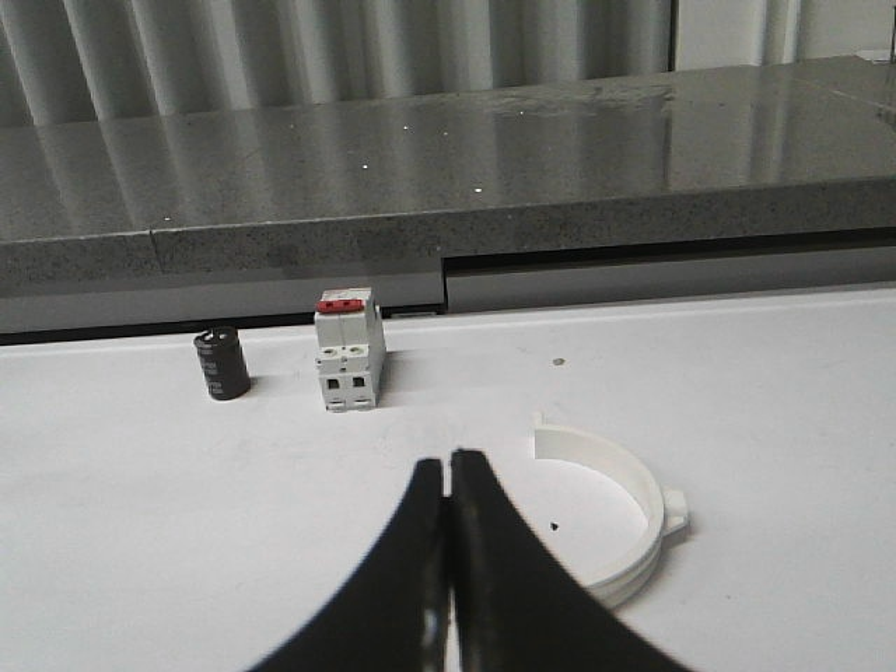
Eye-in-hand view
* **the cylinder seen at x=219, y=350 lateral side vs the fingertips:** left
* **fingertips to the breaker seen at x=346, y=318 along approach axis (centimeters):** 33.4
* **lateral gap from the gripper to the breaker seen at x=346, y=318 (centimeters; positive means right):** -7.1
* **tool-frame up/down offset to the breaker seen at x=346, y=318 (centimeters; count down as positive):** 9.0
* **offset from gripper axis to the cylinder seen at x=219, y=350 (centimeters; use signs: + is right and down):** (-16.4, 12.0)
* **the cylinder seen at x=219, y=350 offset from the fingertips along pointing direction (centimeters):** 34.9
